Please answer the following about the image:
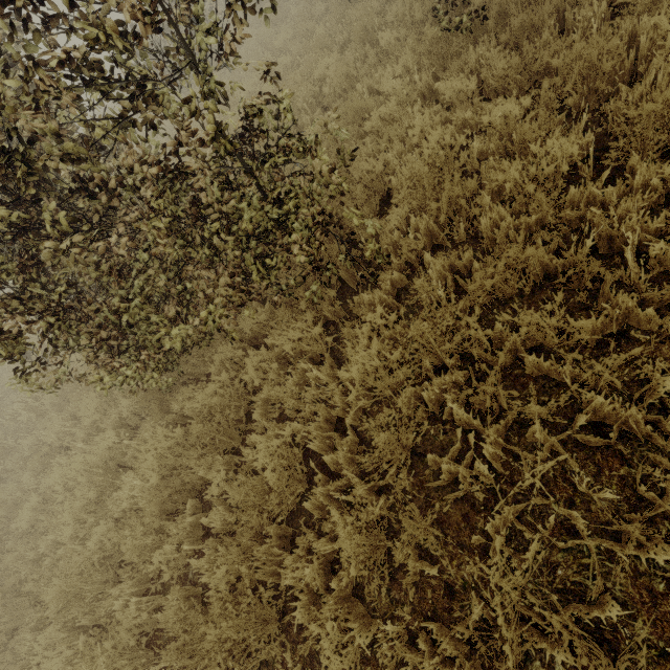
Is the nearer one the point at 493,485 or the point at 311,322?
the point at 493,485

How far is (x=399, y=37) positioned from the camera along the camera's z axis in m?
6.00

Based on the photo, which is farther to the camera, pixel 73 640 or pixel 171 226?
pixel 73 640

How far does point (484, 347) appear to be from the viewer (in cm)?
289

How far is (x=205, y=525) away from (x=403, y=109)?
6233 mm

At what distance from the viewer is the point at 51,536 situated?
198 inches

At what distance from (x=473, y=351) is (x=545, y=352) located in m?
0.60

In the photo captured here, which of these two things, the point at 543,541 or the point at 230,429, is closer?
the point at 543,541

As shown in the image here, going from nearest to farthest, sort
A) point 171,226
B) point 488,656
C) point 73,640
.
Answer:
point 488,656
point 171,226
point 73,640

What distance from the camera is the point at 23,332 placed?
2730 millimetres

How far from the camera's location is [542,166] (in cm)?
321

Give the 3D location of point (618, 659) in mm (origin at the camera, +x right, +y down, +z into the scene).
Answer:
(1626, 1861, 1924)

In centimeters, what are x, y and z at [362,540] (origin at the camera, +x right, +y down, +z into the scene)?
(22, 161, 262)

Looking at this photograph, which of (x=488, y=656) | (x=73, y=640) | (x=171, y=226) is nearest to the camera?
(x=488, y=656)

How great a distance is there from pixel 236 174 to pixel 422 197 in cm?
211

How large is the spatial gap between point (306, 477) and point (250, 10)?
3.98m

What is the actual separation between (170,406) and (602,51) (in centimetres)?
648

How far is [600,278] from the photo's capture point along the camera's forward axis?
285cm

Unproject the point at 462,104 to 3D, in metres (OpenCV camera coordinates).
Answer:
(1.69, -3.07, 4.46)

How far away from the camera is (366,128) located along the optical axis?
5.14 metres

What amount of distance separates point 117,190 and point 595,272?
3.84 metres

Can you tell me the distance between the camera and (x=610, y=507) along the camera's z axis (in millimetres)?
2211

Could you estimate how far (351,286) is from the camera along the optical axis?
4250 millimetres
